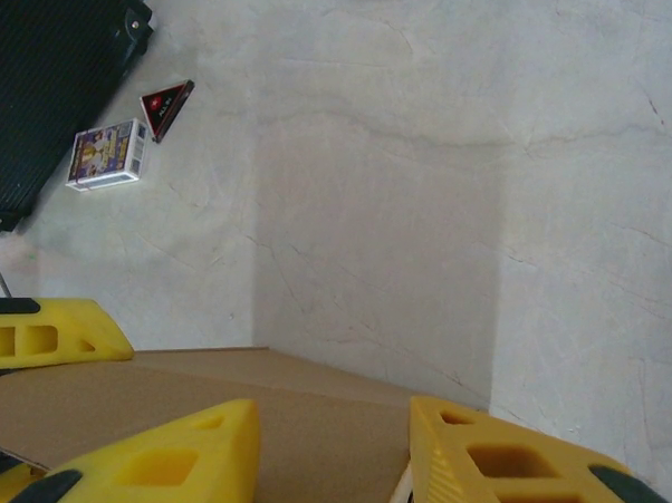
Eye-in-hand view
The distance from the camera to point (640,25) comes out to 10.7 inches.
The distance from the camera to point (552,174) comes out to 10.5 inches.
The distance from the camera to point (401,444) comes out to 4.3 inches.
The distance from the camera to point (218,118) comes out to 15.8 inches.
The distance from the camera to point (262,398) comes out to 5.2 inches.
The distance from the camera to point (598,38) comes out to 11.0 inches.
Point (448,364) sits 10.3 inches from the camera.
